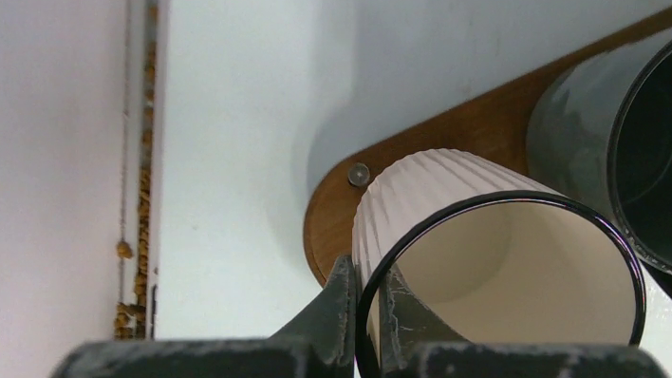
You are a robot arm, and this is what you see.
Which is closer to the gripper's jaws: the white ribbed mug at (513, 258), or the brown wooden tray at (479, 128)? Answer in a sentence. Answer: Checking the white ribbed mug at (513, 258) against the brown wooden tray, the one nearer my gripper is the white ribbed mug.
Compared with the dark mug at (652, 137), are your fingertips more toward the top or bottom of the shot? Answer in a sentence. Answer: The fingertips are nearer the bottom of the shot than the dark mug at (652, 137).
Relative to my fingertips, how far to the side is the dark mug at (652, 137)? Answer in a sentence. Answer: The off-center distance of the dark mug at (652, 137) from the gripper centerline is 0.149 meters to the right.
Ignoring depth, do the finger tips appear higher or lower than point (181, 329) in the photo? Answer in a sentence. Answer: In the photo, the finger tips appear higher than point (181, 329).
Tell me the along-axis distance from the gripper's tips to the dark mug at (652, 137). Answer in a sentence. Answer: The remaining forward travel before the fingers are even with the dark mug at (652, 137) is 0.089 meters.
